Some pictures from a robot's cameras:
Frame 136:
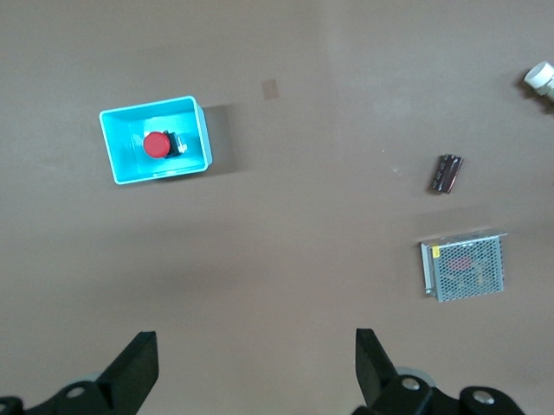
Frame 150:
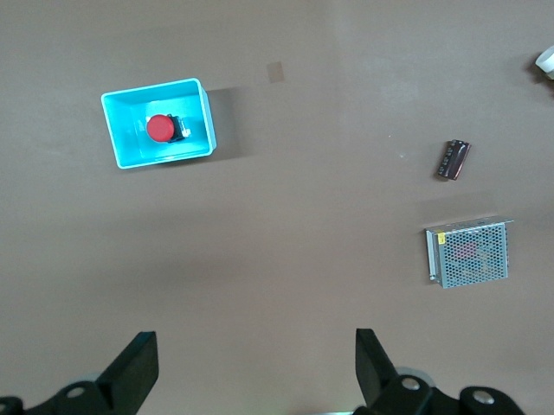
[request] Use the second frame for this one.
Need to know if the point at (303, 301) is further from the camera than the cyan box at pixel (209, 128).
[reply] Yes
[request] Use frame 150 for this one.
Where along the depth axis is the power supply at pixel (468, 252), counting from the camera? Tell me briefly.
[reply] Roughly 554 millimetres from the viewpoint.
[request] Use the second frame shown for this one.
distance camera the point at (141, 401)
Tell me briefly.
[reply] I'd say 130 millimetres.
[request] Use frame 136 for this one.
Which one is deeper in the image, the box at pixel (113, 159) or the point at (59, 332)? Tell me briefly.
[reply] I think the point at (59, 332).
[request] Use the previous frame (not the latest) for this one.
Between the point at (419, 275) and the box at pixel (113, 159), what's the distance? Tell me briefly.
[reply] About 542 millimetres.
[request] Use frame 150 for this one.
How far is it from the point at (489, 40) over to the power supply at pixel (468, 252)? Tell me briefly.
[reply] approx 339 millimetres
